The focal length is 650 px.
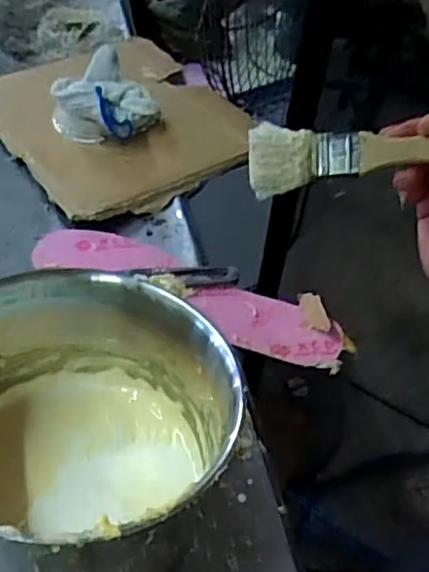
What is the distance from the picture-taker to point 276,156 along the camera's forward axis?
0.39 metres

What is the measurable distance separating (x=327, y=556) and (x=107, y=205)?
0.84 metres

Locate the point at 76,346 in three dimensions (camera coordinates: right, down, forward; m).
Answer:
(-0.090, 0.040, 0.418)

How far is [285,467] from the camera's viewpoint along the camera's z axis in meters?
1.22

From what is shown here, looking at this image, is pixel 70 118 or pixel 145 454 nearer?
pixel 145 454

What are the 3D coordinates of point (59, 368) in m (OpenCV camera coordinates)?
(-0.104, 0.055, 0.428)

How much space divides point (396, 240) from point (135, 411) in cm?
152.2

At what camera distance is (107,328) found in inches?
16.35

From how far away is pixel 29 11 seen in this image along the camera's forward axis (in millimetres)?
916

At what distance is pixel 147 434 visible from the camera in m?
0.41

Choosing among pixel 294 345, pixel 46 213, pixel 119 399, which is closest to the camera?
pixel 119 399

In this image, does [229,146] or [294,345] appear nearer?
[294,345]

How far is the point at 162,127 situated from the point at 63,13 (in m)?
0.34

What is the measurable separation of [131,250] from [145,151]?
0.439 ft

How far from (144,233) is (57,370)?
0.19 meters

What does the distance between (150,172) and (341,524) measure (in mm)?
854

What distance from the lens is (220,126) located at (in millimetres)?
702

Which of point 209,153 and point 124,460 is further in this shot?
point 209,153

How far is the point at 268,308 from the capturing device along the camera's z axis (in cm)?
51.4

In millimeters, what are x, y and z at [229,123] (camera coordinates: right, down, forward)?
(14, -166, 708)

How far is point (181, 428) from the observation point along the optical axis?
41.1 centimetres

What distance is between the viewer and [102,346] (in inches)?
16.55

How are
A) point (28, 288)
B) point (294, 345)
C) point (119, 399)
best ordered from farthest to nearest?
point (294, 345) > point (119, 399) > point (28, 288)
